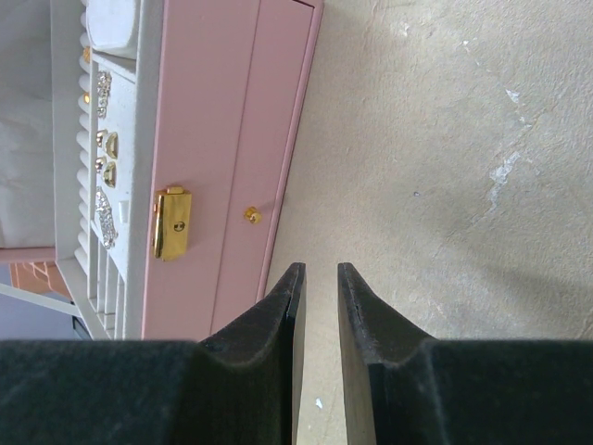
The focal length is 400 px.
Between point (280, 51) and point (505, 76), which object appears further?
point (280, 51)

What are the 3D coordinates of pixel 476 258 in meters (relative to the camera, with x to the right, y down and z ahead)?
(0.070, 0.014, 0.150)

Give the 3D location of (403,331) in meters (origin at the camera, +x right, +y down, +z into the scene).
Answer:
(0.022, 0.023, 0.082)

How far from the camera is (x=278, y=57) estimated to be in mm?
197

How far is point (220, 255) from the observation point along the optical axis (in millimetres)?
227

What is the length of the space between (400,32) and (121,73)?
0.137 metres

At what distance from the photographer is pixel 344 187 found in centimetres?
20.2

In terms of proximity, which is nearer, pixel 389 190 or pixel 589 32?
pixel 589 32

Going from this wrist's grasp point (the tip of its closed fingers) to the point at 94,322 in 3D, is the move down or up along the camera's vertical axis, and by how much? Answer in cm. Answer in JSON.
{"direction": "down", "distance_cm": 5.0}

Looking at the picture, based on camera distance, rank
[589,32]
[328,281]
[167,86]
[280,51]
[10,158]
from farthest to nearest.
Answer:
[10,158] → [328,281] → [280,51] → [167,86] → [589,32]

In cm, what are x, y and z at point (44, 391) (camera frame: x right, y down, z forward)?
(-2.0, 1.3, 3.3)

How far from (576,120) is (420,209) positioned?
65 millimetres

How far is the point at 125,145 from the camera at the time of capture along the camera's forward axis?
21.3cm

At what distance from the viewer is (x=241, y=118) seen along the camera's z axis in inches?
7.80

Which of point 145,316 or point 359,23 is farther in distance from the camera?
point 145,316

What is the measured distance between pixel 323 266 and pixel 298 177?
0.052 meters

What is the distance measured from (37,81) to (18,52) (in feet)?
0.066

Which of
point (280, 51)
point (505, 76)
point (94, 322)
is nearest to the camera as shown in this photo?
point (505, 76)

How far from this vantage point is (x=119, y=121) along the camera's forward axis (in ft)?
0.718

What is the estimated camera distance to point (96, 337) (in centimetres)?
26.8

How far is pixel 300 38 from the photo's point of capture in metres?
0.200

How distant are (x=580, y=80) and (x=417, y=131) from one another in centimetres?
6.1

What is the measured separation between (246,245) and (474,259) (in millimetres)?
129

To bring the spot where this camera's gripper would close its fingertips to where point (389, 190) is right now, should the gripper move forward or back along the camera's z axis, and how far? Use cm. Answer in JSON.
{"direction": "forward", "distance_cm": 3.1}

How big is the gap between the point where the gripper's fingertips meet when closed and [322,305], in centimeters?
7.8

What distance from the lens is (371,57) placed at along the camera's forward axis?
0.181 m

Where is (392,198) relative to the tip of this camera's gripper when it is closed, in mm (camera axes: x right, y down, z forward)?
(34, -28, 30)
